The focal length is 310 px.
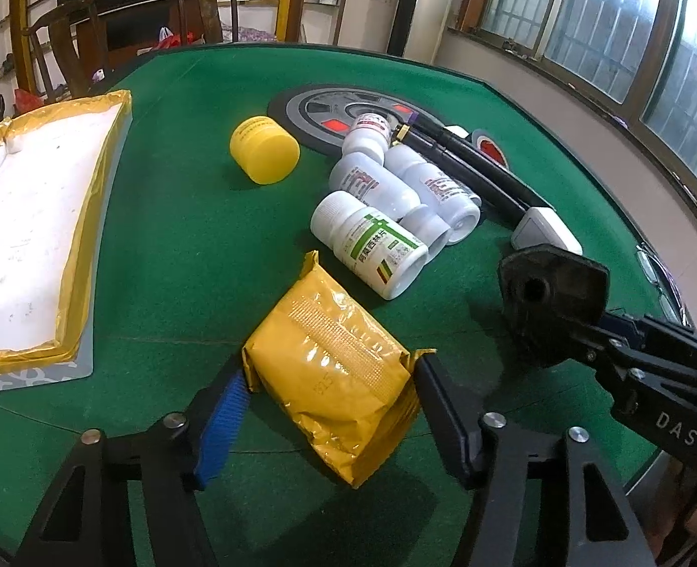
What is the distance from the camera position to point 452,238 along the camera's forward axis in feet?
0.636

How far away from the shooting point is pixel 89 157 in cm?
19.0

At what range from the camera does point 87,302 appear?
11.0 cm

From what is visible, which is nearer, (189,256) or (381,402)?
(381,402)

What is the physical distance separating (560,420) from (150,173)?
33.2cm

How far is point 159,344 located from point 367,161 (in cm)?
15.8

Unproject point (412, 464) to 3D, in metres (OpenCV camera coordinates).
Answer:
(0.028, 0.078, 0.116)

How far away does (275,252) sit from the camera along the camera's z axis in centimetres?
17.1

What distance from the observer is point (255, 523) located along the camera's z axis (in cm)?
8.9

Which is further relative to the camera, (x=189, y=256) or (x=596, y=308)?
(x=189, y=256)

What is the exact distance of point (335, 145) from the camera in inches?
10.04

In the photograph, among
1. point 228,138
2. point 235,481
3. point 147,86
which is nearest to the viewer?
point 235,481

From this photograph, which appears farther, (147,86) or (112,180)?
(147,86)

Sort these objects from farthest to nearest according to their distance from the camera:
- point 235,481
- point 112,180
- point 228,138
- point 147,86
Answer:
point 147,86 > point 228,138 > point 112,180 > point 235,481

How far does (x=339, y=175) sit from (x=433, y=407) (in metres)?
0.144

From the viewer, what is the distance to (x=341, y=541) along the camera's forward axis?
0.298 feet

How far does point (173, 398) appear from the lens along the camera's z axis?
11.2cm

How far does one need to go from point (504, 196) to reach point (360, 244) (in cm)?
15.0

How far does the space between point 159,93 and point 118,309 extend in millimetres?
346

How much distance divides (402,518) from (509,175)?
24.8 centimetres

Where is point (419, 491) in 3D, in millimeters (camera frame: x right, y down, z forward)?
(32, 89, 108)

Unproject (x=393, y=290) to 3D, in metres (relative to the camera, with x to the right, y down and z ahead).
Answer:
(0.021, 0.004, 0.148)

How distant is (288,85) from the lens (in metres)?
0.347
